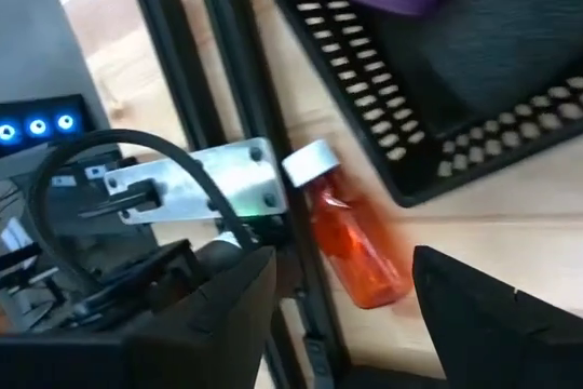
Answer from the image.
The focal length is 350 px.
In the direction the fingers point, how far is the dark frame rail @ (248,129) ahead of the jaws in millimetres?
about 124 millimetres
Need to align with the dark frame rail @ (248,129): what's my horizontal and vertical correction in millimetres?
left: 51 millimetres and up: 21 millimetres
